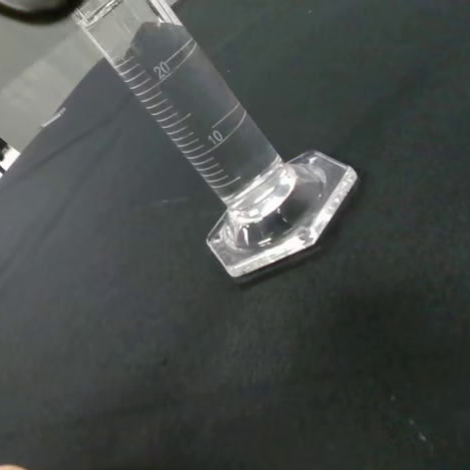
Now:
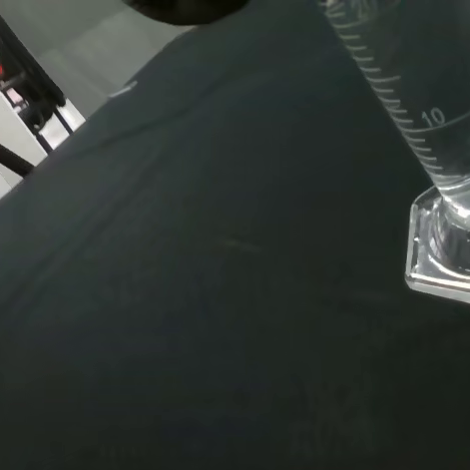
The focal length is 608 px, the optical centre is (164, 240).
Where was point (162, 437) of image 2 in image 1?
[122, 358]
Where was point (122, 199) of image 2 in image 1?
[65, 201]
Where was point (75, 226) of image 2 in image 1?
[25, 234]
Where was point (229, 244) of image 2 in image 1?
[160, 207]
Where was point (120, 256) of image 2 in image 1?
[69, 245]
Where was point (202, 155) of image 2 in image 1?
[130, 148]
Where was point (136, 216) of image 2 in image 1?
[79, 210]
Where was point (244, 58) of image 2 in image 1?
hidden
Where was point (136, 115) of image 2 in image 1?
[68, 133]
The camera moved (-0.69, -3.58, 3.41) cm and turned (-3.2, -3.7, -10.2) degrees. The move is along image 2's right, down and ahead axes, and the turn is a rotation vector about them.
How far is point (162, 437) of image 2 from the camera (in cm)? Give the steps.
In image 1: (122, 358)
Lens distortion: small
Without the rotation = (122, 358) rotated by (3.2, 3.7, 10.2) degrees = (144, 317)
Shift in y = 317 − 437 = -120 px
Pixels from centre = 317 − 240 = 77 px
Depth = (focal length × move down − pixels from centre × move ahead) / shift = (608 × (-3.58) − 77 × 3.41) / (-120) = (-2176.64 − 262.57) / (-120) = -2439.21 / (-120) = 20.3 cm
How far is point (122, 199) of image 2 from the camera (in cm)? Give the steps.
In image 1: (65, 201)
Lens distortion: small
Without the rotation = (65, 201) rotated by (3.2, 3.7, 10.2) degrees = (116, 154)
Shift in y = 154 − 199 = -45 px
Pixels from centre = 154 − 240 = -86 px
Depth = (focal length × move down − pixels from centre × move ahead) / shift = (608 × (-3.58) − (-86) × 3.41) / (-45) = (-2176.64 − (-293.26)) / (-45) = -1883.38 / (-45) = 41.9 cm
